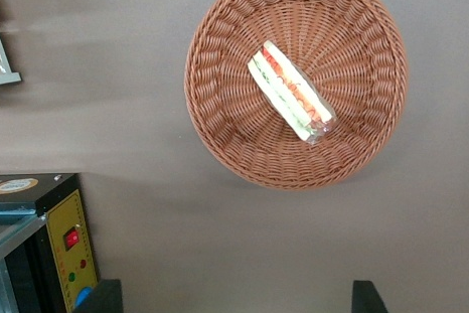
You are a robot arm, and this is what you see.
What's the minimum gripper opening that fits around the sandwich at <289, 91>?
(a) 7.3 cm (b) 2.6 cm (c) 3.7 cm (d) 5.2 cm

d

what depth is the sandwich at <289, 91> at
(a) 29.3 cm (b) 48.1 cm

b

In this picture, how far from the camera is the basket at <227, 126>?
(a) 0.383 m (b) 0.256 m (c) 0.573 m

c

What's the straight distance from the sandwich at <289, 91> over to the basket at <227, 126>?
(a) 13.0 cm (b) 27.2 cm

a

